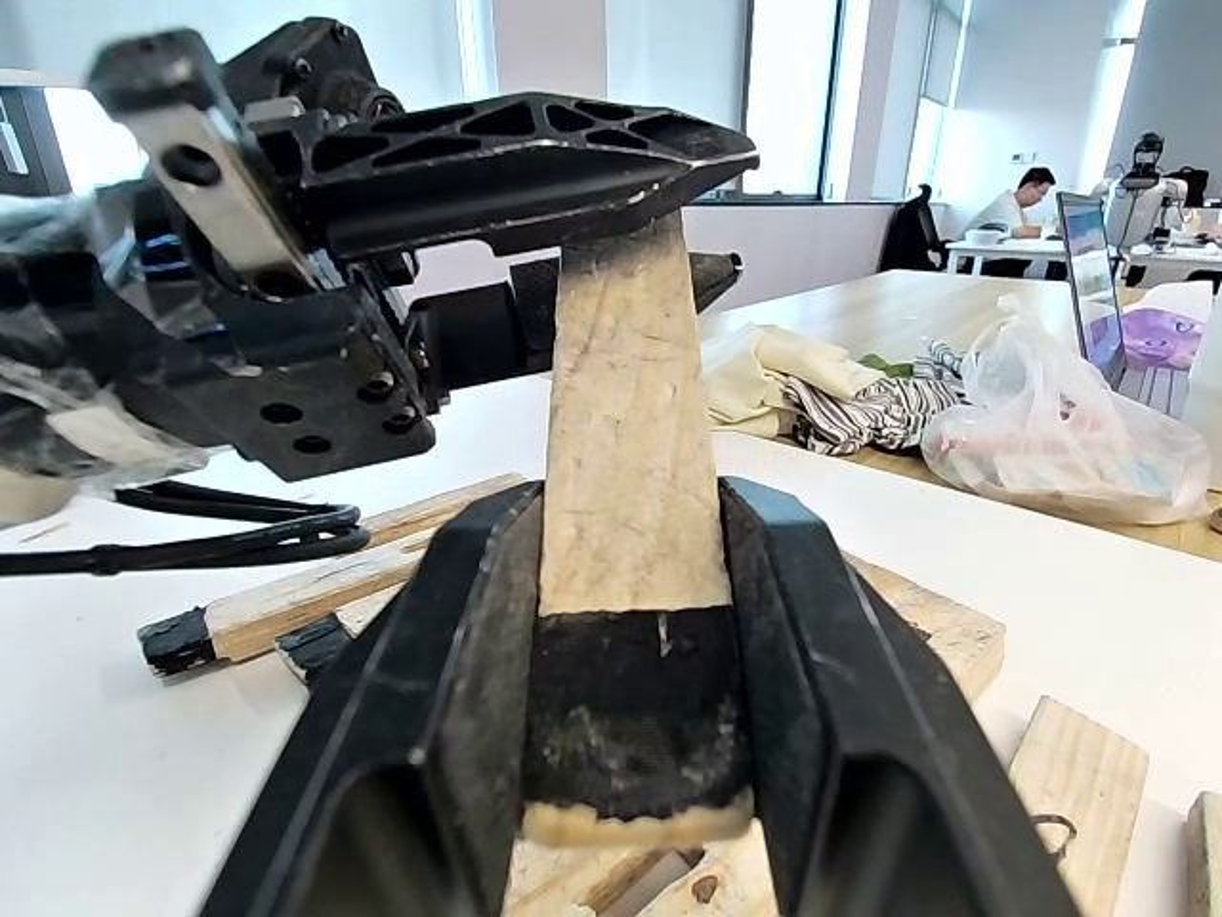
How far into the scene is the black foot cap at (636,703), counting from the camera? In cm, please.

8 centimeters.

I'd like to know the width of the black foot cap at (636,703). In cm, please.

3 centimeters.

